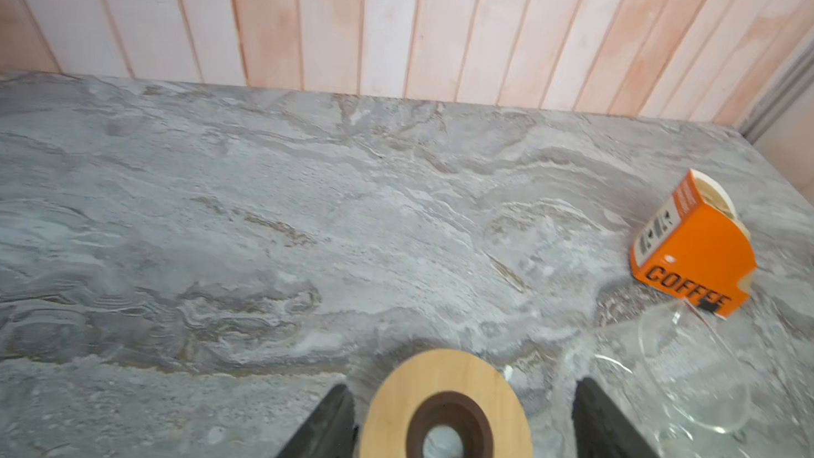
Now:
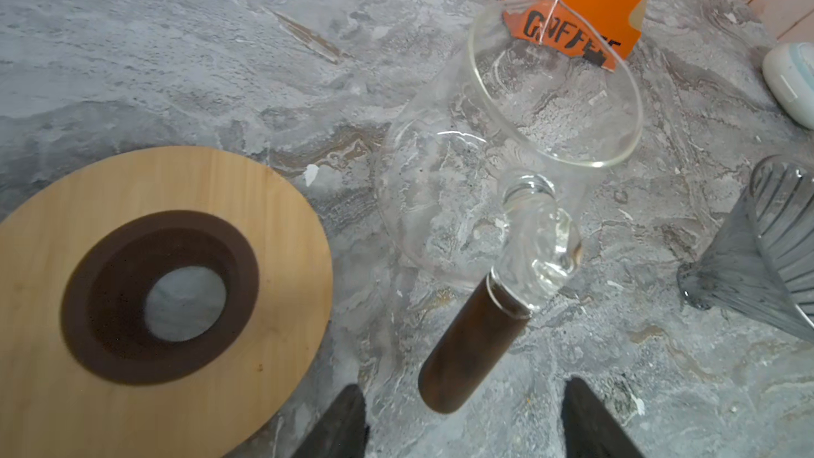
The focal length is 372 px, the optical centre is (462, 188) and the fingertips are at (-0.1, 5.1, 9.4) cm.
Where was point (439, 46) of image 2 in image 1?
[586, 283]
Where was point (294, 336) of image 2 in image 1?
out of view
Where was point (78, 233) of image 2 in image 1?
[411, 397]
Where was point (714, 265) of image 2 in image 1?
out of view
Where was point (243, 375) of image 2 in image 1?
out of view
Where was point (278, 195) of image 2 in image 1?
[502, 391]
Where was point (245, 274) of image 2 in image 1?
[487, 443]
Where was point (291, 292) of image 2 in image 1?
out of view
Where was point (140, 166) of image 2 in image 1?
[436, 360]
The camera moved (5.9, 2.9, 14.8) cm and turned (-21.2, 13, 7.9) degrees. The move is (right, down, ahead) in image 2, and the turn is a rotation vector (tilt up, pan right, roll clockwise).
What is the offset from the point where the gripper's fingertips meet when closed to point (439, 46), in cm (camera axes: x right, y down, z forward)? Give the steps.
Match in image 1: (586, 283)
Lens distortion: small, but non-square pixels can throw off triangulation
Depth: about 28.3 cm
Right of the camera: about -1.8 cm
Down from the camera: about -10.1 cm
Offset = (right, down, depth) - fingertips = (-1.8, -10.1, 28.3) - (-0.1, 5.1, 9.4) = (-1.7, -15.2, 18.9) cm
Would closing now pinch that exact spot? no
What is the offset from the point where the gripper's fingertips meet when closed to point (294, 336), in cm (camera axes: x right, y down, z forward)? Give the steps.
Match in image 1: out of view, so can't triangulate
Depth: about 15.4 cm
Right of the camera: about -6.9 cm
Down from the camera: about 5.7 cm
Offset = (right, down, depth) - fingertips = (-6.9, 5.7, 15.4) - (-0.1, 5.1, 9.4) = (-6.8, 0.6, 6.0) cm
Would closing now pinch that exact spot? no
